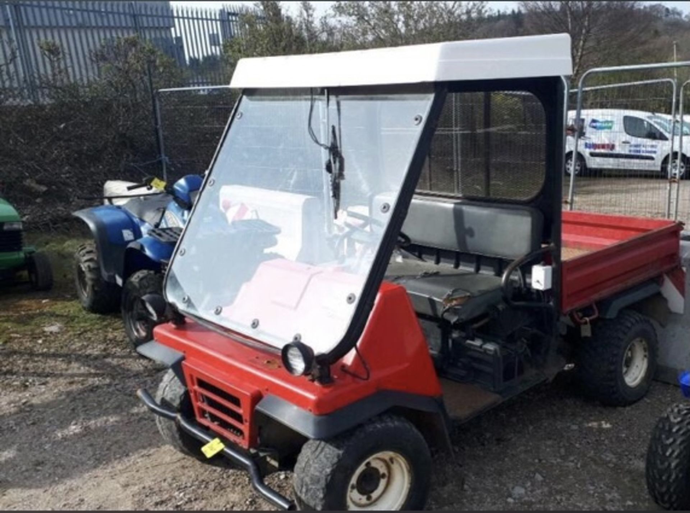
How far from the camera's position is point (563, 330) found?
3.66 metres

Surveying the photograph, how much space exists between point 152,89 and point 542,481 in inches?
323

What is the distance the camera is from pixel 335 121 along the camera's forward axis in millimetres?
2881

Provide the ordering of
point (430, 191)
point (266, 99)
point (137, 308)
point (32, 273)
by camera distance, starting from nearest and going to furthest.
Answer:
point (266, 99) < point (430, 191) < point (137, 308) < point (32, 273)

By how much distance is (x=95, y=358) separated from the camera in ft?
16.2

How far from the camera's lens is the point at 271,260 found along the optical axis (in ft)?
9.66

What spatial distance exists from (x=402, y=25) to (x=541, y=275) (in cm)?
1208

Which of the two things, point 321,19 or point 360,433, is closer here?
point 360,433

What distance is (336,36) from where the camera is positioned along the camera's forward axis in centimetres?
1373

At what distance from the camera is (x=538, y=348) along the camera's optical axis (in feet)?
11.4

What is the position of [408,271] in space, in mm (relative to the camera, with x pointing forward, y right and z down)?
(3645, 329, 76)

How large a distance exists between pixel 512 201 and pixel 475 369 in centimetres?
89

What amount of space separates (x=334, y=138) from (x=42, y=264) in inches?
181

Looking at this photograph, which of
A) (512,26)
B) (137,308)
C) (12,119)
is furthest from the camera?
(512,26)

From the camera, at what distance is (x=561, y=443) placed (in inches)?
140

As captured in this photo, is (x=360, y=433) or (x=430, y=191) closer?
(x=360, y=433)

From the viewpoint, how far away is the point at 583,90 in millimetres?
6844

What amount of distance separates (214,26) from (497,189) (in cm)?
955

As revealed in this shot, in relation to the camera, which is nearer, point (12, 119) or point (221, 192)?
point (221, 192)

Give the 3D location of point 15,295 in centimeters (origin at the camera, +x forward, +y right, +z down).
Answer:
(657, -307, 36)

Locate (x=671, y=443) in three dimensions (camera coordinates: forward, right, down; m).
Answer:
(2.85, 1.32, 0.75)

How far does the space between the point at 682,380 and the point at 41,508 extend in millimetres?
2825

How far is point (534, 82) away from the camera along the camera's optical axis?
3277 millimetres
